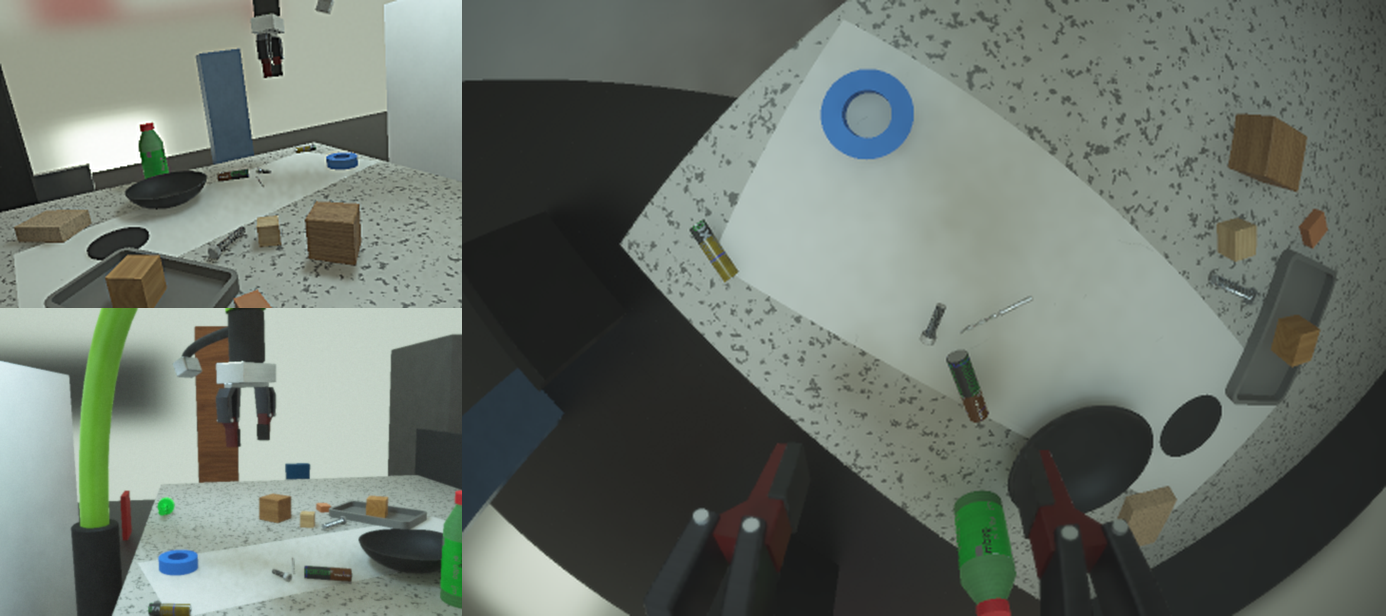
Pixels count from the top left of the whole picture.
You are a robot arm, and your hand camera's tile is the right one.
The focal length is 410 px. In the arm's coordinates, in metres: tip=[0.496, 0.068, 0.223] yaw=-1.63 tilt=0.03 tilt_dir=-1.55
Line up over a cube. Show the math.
Cube: pixel (1236, 238)
Where the gripper would land: (910, 272)
Error right in the image ≈ 0.270 m
Error up in the image ≈ 0.047 m
Image right, in the arm's axes = (cos(yaw), sin(yaw)) = (cos(-1.63), sin(-1.63)) = (-0.059, -0.998)
Image up, in the arm's axes = (-sin(yaw), cos(yaw)) = (0.998, -0.059)
Move = error right × image right + error up × image up = 0.270 × (-0.059, -0.998) + 0.047 × (0.998, -0.059) = (0.031, -0.272) m
Target = tip + move = (0.496, 0.068) + (0.031, -0.272) = (0.527, -0.204) m
Distance to move = √(0.031² + (-0.272)²) = 0.274 m
Lined up before the move (within 0.02 m)? 0.274 ≥ 0.02, so no
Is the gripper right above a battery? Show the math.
Battery: pixel (967, 386)
Where the gripper would land: (910, 272)
Error right in the image ≈ 0.047 m
Error up in the image ≈ -0.088 m
Image right, in the arm's axes = (cos(yaw), sin(yaw)) = (cos(-1.63), sin(-1.63)) = (-0.059, -0.998)
Image up, in the arm's axes = (-sin(yaw), cos(yaw)) = (0.998, -0.059)
Move = error right × image right + error up × image up = 0.047 × (-0.059, -0.998) + (-0.088) × (0.998, -0.059) = (-0.091, -0.042) m
Target = tip + move = (0.496, 0.068) + (-0.091, -0.042) = (0.405, 0.026) m
Distance to move = √((-0.091)² + (-0.042)²) = 0.100 m
Lined up (within 0.02 m)? 0.100 ≥ 0.02, so no
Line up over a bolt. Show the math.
Bolt: pixel (933, 325)
Where the gripper would land: (910, 272)
Error right in the image ≈ 0.018 m
Error up in the image ≈ -0.040 m
Image right, in the arm's axes = (cos(yaw), sin(yaw)) = (cos(-1.63), sin(-1.63)) = (-0.059, -0.998)
Image up, in the arm's axes = (-sin(yaw), cos(yaw)) = (0.998, -0.059)
Move = error right × image right + error up × image up = 0.018 × (-0.059, -0.998) + (-0.040) × (0.998, -0.059) = (-0.041, -0.016) m
Target = tip + move = (0.496, 0.068) + (-0.041, -0.016) = (0.455, 0.052) m
Distance to move = √((-0.041)² + (-0.016)²) = 0.044 m
Lined up before the move (within 0.02 m)? 0.044 ≥ 0.02, so no
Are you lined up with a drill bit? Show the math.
Drill bit: pixel (1002, 311)
Where the gripper would land: (910, 272)
Error right in the image ≈ 0.072 m
Error up in the image ≈ -0.030 m
Image right, in the arm's axes = (cos(yaw), sin(yaw)) = (cos(-1.63), sin(-1.63)) = (-0.059, -0.998)
Image up, in the arm's axes = (-sin(yaw), cos(yaw)) = (0.998, -0.059)
Move = error right × image right + error up × image up = 0.072 × (-0.059, -0.998) + (-0.030) × (0.998, -0.059) = (-0.034, -0.070) m
Target = tip + move = (0.496, 0.068) + (-0.034, -0.070) = (0.462, -0.002) m
Distance to move = √((-0.034)² + (-0.070)²) = 0.078 m
Lined up (within 0.02 m)? 0.078 ≥ 0.02, so no
